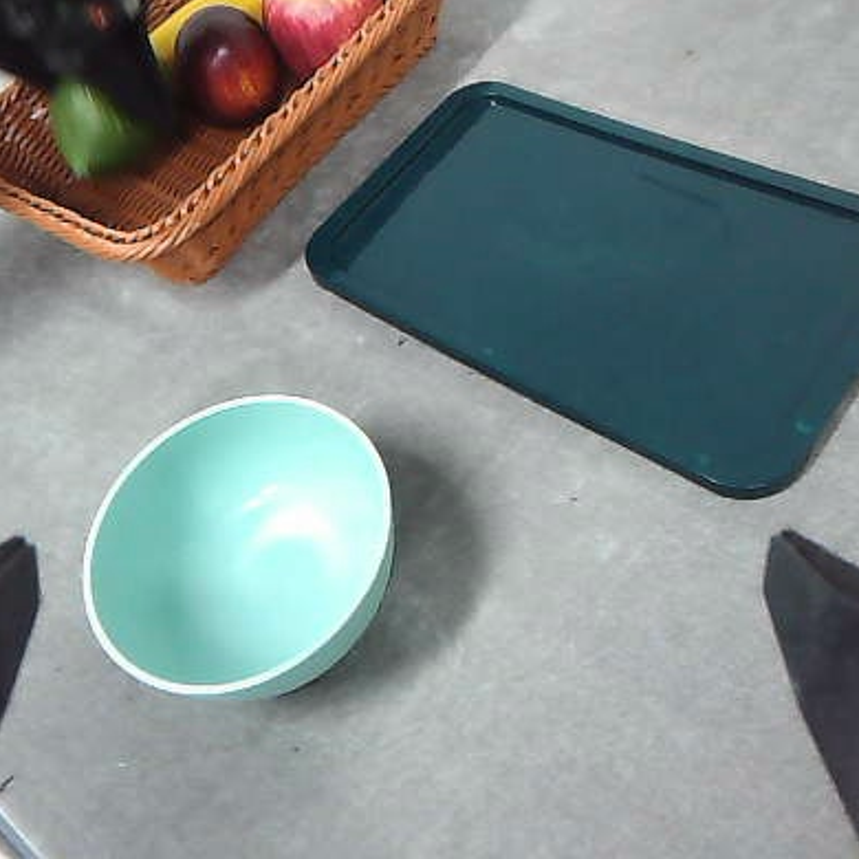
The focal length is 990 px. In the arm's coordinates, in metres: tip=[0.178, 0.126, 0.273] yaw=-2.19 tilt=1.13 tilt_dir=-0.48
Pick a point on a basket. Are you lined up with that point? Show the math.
Basket: pixel (205, 221)
Going straight down, the gripper lands: below the image
Gap right in the image ≈ -0.150 m
Gap up in the image ≈ 0.302 m
Image right, in the arm's axes = (cos(yaw), sin(yaw)) = (cos(-2.19), sin(-2.19)) = (-0.580, -0.814)
Image up, in the arm's axes = (-sin(yaw), cos(yaw)) = (0.814, -0.580)
Move = gap right * image right + gap up * image up = -0.150 * (-0.580, -0.814) + 0.302 * (0.814, -0.580) = (0.333, -0.053) m
Target = tip + move = (0.178, 0.126) + (0.333, -0.053) = (0.511, 0.073) m
Distance to move = sqrt(0.333^2 + (-0.053)^2) = 0.337 m
Lined up (within 0.02 m)? 0.337 >= 0.02, so no
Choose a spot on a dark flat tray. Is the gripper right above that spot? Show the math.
Dark flat tray: pixel (628, 276)
Going straight down, the gripper lands: below the image
Gap right in the image ≈ 0.044 m
Gap up in the image ≈ 0.269 m
Image right, in the arm's axes = (cos(yaw), sin(yaw)) = (cos(-2.19), sin(-2.19)) = (-0.580, -0.814)
Image up, in the arm's axes = (-sin(yaw), cos(yaw)) = (0.814, -0.580)
Move = gap right * image right + gap up * image up = 0.044 * (-0.580, -0.814) + 0.269 * (0.814, -0.580) = (0.193, -0.192) m
Target = tip + move = (0.178, 0.126) + (0.193, -0.192) = (0.371, -0.066) m
Distance to move = sqrt(0.193^2 + (-0.192)^2) = 0.272 m
Lined up (within 0.02 m)? 0.272 >= 0.02, so no
